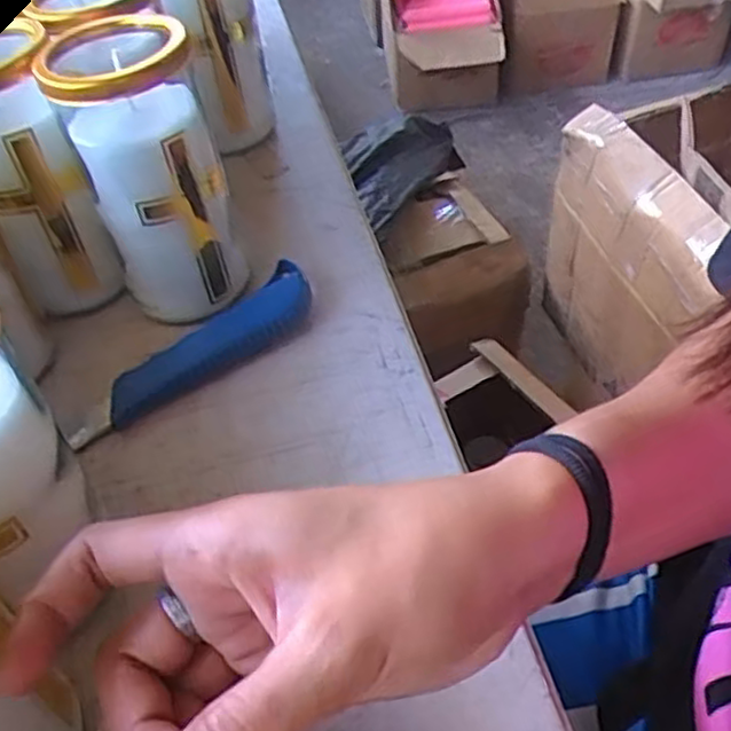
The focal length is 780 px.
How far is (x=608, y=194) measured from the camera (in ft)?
2.903

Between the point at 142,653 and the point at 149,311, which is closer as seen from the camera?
the point at 142,653

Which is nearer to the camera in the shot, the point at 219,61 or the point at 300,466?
the point at 300,466

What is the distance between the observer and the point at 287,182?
1.668ft

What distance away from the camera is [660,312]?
84.4cm

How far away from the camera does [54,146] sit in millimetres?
369

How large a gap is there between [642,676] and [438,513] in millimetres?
237

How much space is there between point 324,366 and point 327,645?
0.212 metres

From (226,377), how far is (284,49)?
0.357 meters

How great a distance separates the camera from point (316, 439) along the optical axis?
360mm

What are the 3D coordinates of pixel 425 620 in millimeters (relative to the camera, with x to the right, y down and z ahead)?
(15, 65, 198)

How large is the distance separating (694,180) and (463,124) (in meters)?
1.122

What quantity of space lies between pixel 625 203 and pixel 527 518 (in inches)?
28.43

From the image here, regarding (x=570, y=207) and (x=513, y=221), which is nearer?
(x=570, y=207)

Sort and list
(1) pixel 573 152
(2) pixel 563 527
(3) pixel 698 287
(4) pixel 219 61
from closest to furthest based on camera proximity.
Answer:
(2) pixel 563 527
(4) pixel 219 61
(3) pixel 698 287
(1) pixel 573 152

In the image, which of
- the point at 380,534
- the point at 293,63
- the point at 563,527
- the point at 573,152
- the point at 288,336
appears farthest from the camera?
the point at 573,152

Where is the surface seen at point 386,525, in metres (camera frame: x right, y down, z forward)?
(0.006, 0.043, 0.209)

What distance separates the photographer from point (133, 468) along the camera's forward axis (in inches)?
14.24

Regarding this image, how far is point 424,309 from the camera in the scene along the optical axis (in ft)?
3.511

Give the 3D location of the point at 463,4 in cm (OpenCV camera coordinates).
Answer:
(24.0, -88.4, 189.9)

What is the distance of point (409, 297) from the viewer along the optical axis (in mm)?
1072

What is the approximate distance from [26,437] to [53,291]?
175mm

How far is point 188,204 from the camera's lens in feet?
1.230
